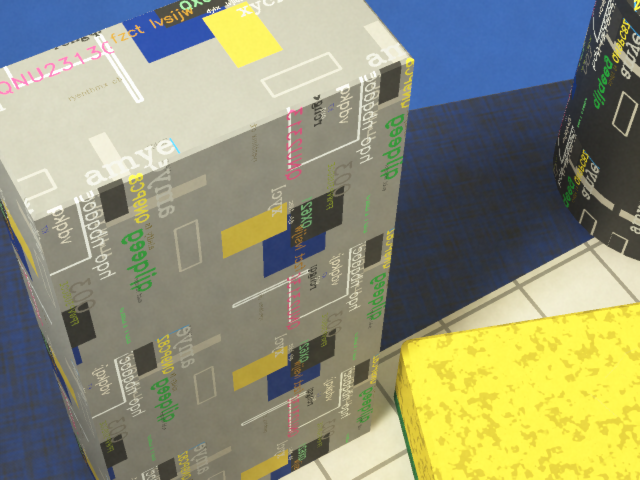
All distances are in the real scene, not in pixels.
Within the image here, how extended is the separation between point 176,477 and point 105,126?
14.1 cm

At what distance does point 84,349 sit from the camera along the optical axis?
10.94 inches

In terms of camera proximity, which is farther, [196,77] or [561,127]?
[561,127]

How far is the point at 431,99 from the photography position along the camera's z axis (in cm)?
149.8

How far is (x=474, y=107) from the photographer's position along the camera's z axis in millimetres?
491

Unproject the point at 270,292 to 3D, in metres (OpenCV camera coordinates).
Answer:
(-0.012, 0.013, 0.303)

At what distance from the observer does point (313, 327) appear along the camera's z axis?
32.9cm

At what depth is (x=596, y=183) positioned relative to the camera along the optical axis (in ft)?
1.409

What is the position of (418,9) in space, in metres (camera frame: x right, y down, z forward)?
(0.128, -0.299, 1.586)

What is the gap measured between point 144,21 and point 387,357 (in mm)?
192

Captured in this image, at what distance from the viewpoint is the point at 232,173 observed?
0.843ft

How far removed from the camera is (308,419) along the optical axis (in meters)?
0.373

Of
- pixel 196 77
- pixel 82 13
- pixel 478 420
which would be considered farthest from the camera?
pixel 82 13

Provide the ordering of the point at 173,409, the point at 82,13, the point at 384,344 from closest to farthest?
the point at 173,409 → the point at 384,344 → the point at 82,13

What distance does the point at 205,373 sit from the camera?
0.317 m

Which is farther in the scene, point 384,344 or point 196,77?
point 384,344

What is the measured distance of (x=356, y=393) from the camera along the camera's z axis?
378 mm

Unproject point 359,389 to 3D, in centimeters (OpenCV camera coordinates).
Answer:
(1.2, 4.6, 37.6)

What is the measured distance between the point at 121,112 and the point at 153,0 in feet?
4.517

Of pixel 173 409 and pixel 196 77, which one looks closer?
pixel 196 77

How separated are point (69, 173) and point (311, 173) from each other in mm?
57

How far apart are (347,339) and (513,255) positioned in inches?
4.90

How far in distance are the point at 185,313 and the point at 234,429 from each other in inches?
2.85
